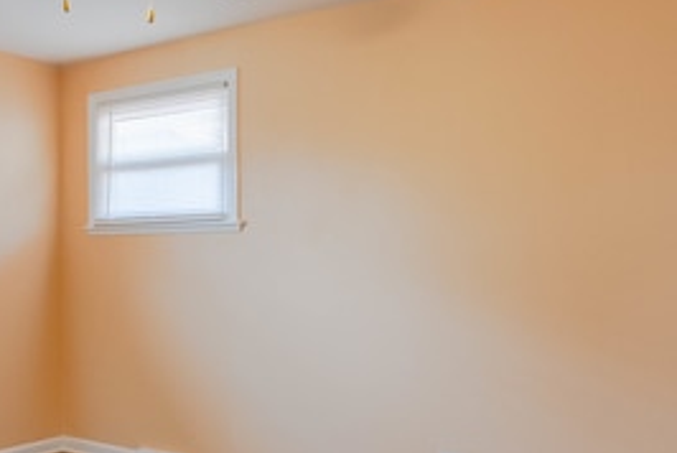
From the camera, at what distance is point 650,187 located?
3.27 m

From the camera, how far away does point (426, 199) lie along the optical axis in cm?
378

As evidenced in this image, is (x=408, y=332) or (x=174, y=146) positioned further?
(x=174, y=146)

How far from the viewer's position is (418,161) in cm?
381

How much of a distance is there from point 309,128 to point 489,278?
1266 mm

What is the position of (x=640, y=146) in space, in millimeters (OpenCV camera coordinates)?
(1223, -321, 3294)

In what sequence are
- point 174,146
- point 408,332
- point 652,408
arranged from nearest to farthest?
point 652,408 → point 408,332 → point 174,146

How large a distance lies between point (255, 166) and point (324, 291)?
0.82 m

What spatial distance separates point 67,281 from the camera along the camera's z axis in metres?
5.09

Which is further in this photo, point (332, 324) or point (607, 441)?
point (332, 324)

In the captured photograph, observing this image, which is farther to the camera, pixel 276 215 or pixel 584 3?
pixel 276 215

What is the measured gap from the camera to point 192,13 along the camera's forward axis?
4.12 meters

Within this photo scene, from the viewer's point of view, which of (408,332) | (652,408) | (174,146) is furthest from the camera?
(174,146)

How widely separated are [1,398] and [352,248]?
2.52m

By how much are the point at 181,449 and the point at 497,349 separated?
208 centimetres

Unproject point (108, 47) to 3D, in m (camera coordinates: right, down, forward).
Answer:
(-1.44, -1.10, 4.72)

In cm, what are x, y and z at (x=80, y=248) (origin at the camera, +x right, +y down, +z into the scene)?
(-175, 15, 503)

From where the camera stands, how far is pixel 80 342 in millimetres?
4997

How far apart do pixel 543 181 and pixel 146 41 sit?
99.8 inches

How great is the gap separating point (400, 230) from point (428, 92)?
0.68 meters

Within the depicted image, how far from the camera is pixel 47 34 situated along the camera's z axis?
4.40m

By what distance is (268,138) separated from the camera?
4261mm

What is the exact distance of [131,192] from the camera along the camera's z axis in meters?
4.83
